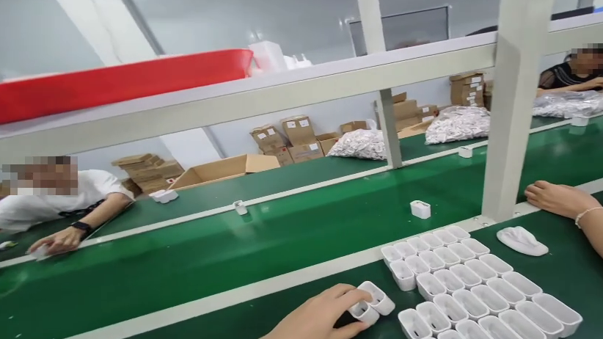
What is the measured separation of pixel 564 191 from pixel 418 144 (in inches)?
26.50

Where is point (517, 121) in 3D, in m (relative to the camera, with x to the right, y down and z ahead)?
(0.343, -0.102, 0.335)

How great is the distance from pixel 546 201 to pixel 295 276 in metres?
0.565

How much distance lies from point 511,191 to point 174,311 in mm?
703

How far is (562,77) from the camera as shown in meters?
1.356

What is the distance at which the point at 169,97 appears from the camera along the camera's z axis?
0.307 m

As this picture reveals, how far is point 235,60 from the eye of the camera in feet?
1.019

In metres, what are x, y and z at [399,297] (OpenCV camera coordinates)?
(0.160, 0.278, 0.357)

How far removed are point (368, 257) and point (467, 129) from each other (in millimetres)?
915

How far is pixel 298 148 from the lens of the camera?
3297 millimetres

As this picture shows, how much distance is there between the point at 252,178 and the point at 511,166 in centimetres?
102.9

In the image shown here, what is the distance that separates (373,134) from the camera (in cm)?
100.2

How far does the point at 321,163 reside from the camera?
3.780 ft

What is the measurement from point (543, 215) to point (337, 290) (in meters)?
0.485

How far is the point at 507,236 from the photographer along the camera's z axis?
15.14 inches

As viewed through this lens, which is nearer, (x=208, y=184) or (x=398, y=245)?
(x=398, y=245)

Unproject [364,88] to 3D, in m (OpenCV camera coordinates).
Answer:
(0.094, -0.158, 0.345)

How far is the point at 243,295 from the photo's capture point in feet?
1.430

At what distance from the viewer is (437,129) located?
40.75 inches
